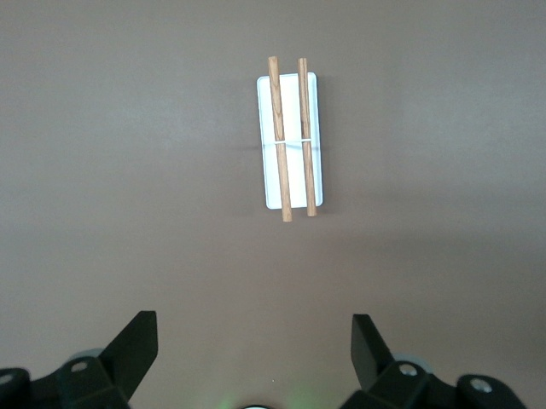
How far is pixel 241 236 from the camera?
0.648 m

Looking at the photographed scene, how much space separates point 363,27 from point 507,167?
365mm

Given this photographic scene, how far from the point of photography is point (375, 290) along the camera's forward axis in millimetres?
651

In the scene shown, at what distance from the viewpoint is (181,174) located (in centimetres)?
63.3

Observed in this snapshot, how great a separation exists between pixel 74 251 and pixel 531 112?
908 millimetres

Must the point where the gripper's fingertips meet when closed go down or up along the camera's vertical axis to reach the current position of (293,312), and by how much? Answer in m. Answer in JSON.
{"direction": "down", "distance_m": 0.149}

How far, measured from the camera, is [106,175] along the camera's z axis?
0.641 m

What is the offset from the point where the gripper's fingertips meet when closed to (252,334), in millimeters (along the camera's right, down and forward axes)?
(-37, 199, 516)

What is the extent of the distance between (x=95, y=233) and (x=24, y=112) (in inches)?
10.39

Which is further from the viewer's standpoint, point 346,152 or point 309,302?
point 309,302

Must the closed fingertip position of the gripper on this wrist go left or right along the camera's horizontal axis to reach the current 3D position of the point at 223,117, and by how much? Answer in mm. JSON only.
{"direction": "left", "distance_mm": 85}

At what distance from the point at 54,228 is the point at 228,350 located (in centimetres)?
43.4

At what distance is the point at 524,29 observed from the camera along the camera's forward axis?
0.562 meters

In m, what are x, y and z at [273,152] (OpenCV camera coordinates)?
(-0.004, -0.101, 0.604)

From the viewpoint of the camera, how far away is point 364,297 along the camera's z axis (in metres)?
0.655

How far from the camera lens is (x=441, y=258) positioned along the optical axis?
2.082 feet

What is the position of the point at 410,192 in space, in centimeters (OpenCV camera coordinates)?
(25.3, -2.8, 61.8)

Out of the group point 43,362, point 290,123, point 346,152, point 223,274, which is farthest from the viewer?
point 43,362

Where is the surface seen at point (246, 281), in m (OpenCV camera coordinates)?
(-0.059, 0.147, 0.663)

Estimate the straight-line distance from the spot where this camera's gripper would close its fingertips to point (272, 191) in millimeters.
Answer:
460

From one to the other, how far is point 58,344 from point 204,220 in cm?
43.1

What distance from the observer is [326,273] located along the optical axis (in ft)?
2.137

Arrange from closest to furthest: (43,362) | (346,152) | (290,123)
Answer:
(290,123)
(346,152)
(43,362)

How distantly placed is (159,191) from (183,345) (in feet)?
1.077

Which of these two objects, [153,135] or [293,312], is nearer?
[153,135]

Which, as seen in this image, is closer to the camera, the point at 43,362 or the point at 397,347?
the point at 397,347

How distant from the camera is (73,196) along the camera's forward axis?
2.135ft
